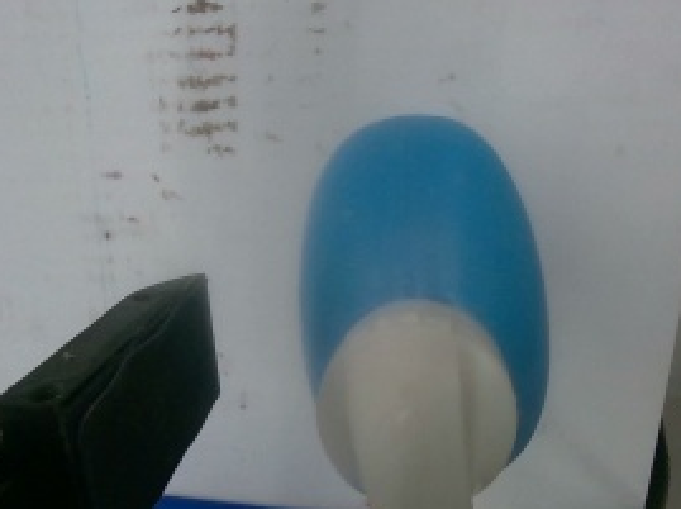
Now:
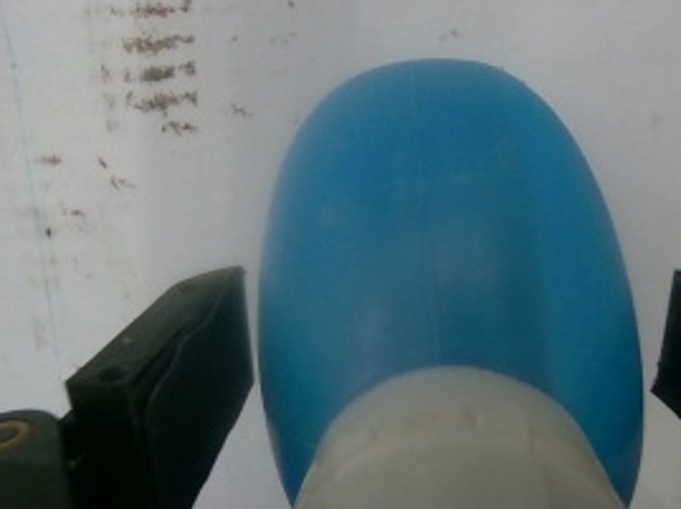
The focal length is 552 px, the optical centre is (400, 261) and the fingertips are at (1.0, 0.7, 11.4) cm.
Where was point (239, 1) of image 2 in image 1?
[275, 48]
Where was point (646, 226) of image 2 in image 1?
[610, 239]
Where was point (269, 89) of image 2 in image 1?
[297, 120]
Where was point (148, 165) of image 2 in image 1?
[193, 181]
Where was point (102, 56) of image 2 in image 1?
[160, 91]
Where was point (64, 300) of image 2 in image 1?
[117, 293]
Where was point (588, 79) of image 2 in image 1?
[562, 116]
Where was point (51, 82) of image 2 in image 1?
[118, 111]
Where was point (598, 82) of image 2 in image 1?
[571, 118]
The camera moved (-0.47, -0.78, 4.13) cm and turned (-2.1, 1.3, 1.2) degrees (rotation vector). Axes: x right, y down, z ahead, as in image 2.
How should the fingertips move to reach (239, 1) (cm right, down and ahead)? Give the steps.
Match in image 1: (275, 48)
Lens distortion: small
Without the rotation = (275, 48) rotated by (2.1, -1.3, -1.2) degrees = (255, 26)
Disparity in y = 26 - 1 = 25 px
Pixels from centre = 26 - 261 = -235 px
Depth = (focal length · move down - pixels from centre · move ahead) / disparity = (552 · (-0.78) - (-235) · 4.13) / 25 = (-430.56 - (-970.55)) / 25 = 539.99 / 25 = 21.6 cm
Right of the camera ≈ -6.4 cm
Down from the camera ≈ -10.3 cm
Offset = (right, down, depth) - fingertips = (-6.4, -10.3, 21.6) - (1.0, 0.7, 11.4) = (-7.4, -11.0, 10.2) cm
Between the fingers? no
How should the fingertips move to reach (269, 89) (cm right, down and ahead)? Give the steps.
Match in image 1: (297, 120)
Lens distortion: small
Without the rotation = (297, 120) rotated by (2.1, -1.3, -1.2) degrees = (280, 100)
Disparity in x = 280 - 269 = 11 px
Pixels from centre = 280 - 400 = -120 px
Depth = (focal length · move right - pixels from centre · move ahead) / disparity = (552 · (-0.47) - (-120) · 4.13) / 11 = (-259.44 - (-495.6)) / 11 = 236.16 / 11 = 21.5 cm
Right of the camera = (x - centre x) · depth / focal length = (269 - 400) · 21.5 / 552 = -5.1 cm
Down from the camera = (y - centre y) · depth / focal length = (89 - 261) · 21.5 / 552 = -6.7 cm
Offset = (right, down, depth) - fingertips = (-5.1, -6.7, 21.5) - (1.0, 0.7, 11.4) = (-6.1, -7.4, 10.1) cm
Between the fingers? no
